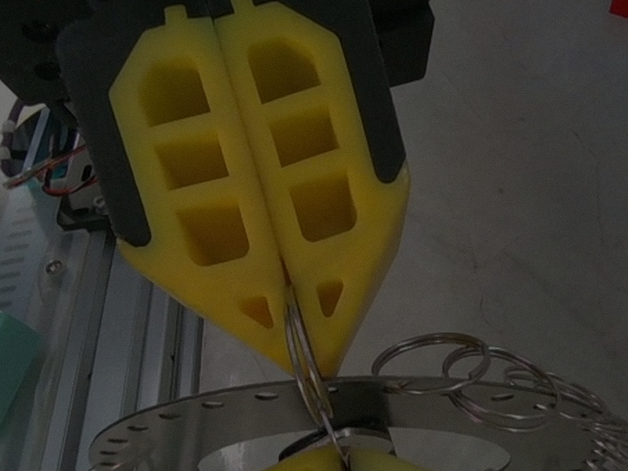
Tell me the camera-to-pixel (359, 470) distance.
7.8 cm
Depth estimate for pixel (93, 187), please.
36.7 cm
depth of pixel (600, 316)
25.5 cm
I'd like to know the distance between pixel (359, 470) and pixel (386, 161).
5.0 cm
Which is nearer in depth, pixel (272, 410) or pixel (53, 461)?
Pixel (272, 410)
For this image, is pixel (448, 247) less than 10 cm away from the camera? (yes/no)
No
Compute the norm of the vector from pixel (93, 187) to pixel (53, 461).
17.5 cm
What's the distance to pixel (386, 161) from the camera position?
9.3 cm
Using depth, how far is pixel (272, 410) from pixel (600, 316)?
20.6 cm
